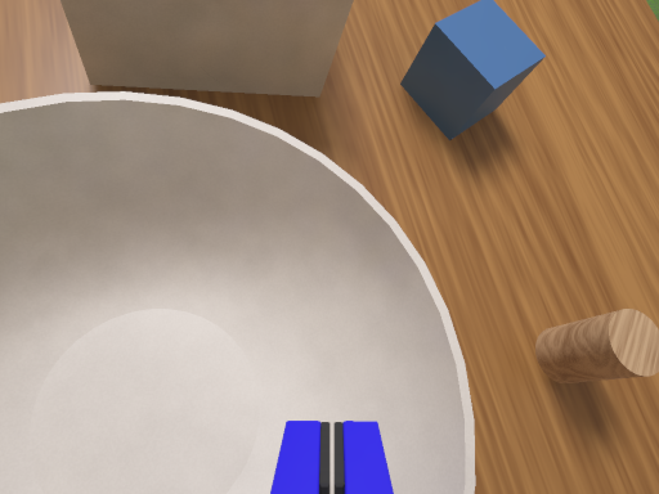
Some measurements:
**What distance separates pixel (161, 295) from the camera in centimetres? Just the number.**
16.8

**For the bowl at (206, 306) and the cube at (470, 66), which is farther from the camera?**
cube

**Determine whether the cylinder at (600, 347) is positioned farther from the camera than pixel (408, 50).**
No

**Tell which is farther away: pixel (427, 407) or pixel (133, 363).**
pixel (133, 363)

